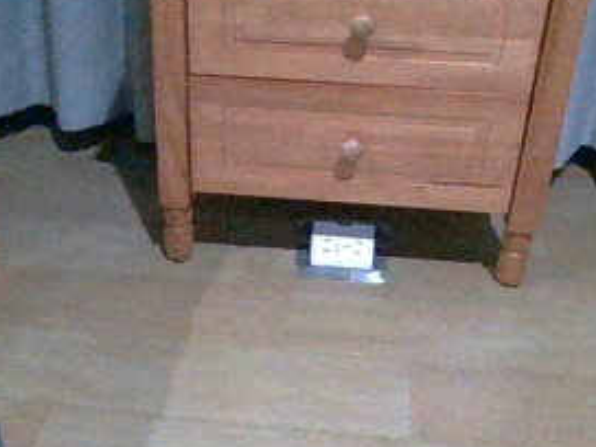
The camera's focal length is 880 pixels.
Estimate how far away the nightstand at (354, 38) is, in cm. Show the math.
True span ≈ 44.2 cm
Opposite edges: (154, 24), (576, 55)
Span in the image = √((576 - 154)² + (55 - 24)²) = 423 px
Distance = focal length · true span / span in the image = 880 · 44.2 / 423 = 92.0 cm
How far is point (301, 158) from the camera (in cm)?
99.9
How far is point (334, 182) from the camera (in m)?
1.008
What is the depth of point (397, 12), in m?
0.903
